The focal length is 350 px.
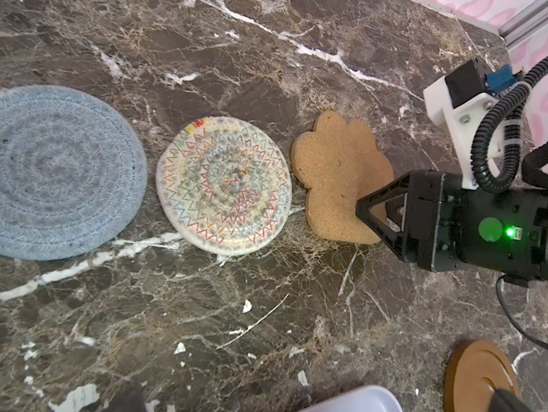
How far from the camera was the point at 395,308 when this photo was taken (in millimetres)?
324

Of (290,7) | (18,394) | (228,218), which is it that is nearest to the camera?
(18,394)

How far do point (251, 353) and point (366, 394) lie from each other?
106 millimetres

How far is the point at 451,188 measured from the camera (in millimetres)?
236

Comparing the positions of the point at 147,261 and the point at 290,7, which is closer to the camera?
the point at 147,261

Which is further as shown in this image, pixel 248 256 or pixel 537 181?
pixel 248 256

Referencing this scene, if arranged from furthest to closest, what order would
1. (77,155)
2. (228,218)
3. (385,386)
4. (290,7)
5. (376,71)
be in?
(376,71) → (290,7) → (385,386) → (228,218) → (77,155)

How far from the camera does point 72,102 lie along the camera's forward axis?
0.817ft

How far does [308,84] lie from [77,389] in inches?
11.38

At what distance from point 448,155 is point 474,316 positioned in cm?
18.1

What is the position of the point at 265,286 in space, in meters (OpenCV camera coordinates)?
(-0.006, 0.059, 0.277)

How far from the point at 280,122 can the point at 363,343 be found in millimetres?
198

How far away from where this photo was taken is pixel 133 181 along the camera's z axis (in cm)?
25.2

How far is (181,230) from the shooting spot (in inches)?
10.09

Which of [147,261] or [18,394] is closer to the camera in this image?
[18,394]

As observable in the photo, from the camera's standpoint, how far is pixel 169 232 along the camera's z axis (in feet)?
0.85

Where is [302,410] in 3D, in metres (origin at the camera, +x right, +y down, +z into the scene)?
(0.022, 0.139, 0.256)

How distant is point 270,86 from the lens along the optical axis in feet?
1.08

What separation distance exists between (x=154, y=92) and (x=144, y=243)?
0.11m

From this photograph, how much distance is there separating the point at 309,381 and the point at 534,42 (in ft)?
2.20

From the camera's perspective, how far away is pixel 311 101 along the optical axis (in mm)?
346

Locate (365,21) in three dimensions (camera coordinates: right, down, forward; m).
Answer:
(0.112, -0.207, 0.414)

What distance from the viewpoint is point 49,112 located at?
0.793 feet
